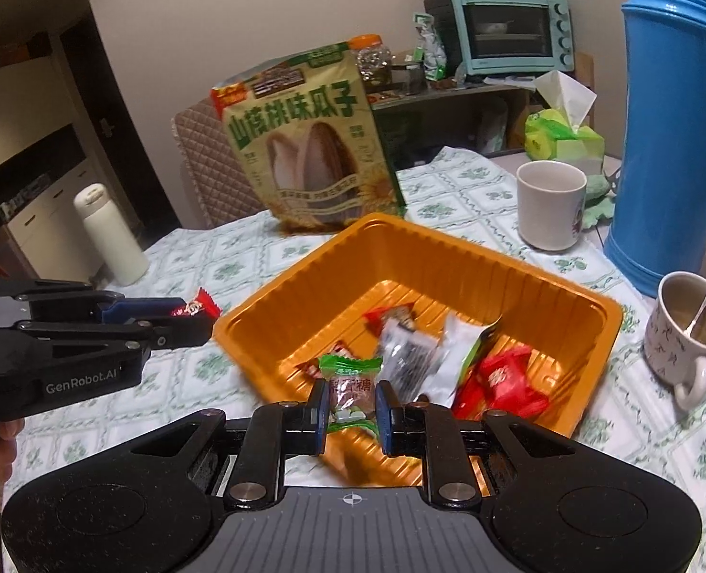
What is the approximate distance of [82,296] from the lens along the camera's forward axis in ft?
0.540

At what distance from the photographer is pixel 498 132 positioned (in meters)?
1.095

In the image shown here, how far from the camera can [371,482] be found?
7.46 inches

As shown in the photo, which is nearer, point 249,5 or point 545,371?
point 545,371

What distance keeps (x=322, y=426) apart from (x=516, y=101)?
121.3 centimetres

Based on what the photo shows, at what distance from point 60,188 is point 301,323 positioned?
9.024 feet

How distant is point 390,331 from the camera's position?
0.276 m

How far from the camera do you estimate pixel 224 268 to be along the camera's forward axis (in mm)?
497

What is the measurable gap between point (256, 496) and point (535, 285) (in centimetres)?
26.7

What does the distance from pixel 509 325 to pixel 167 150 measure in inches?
54.74

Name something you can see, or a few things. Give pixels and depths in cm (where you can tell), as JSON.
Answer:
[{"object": "green-wrapped candy", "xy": [351, 386], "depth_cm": 13.3}, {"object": "red candy", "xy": [198, 305]}, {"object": "white flask", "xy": [110, 236], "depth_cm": 49.9}]

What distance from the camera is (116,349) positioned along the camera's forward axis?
113mm

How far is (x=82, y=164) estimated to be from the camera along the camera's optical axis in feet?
7.217

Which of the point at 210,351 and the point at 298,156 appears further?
the point at 298,156

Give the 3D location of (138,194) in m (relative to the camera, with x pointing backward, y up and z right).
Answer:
(-2.762, 0.863, -1.953)

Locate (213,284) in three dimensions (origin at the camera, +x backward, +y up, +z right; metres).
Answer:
(-0.477, 0.005, -0.197)

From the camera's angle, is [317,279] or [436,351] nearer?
[436,351]

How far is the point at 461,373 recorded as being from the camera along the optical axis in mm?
255
